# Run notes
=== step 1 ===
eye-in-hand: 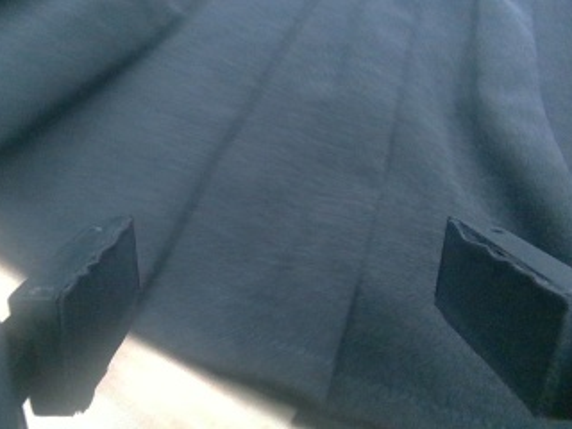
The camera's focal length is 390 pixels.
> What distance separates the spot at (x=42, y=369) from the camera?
6.1 centimetres.
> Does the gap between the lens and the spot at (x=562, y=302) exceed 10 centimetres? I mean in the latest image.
No.
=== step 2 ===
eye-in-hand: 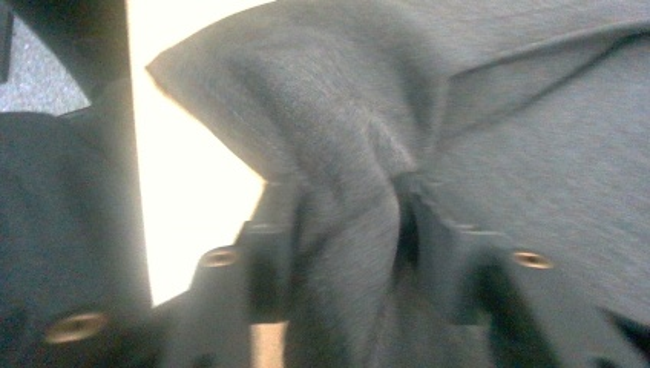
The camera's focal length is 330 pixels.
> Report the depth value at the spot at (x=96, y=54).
26.7 centimetres.
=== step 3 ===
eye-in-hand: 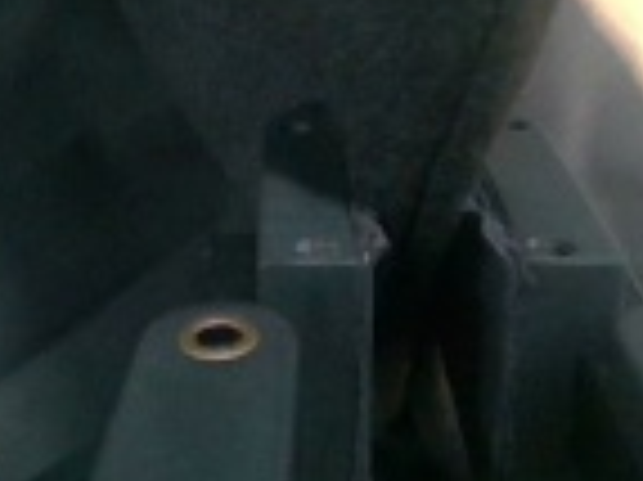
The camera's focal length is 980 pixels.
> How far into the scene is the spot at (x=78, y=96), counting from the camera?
22.7 centimetres.
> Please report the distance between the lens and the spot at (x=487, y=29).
8.0 centimetres.
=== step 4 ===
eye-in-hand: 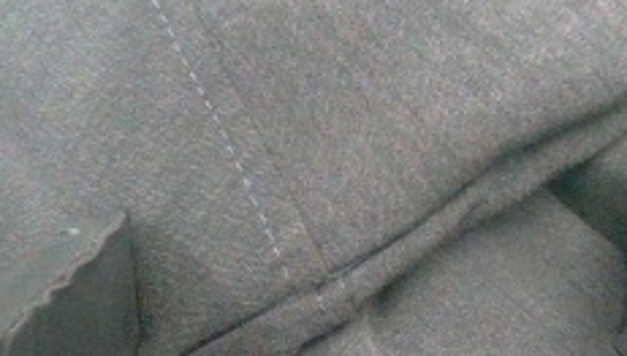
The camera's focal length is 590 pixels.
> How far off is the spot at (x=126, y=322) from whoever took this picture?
8.5 centimetres.
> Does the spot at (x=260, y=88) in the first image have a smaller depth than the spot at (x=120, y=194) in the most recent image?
No.
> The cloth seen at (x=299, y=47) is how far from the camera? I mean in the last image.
9.0 centimetres.
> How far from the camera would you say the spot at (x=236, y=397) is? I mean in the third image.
6.5 centimetres.
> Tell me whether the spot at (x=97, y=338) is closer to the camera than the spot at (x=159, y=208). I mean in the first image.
Yes.
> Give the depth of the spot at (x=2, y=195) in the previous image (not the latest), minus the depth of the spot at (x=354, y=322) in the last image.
12.9 centimetres.
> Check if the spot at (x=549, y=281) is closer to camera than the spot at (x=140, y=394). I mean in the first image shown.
Yes.
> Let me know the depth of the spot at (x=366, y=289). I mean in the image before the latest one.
7.8 centimetres.
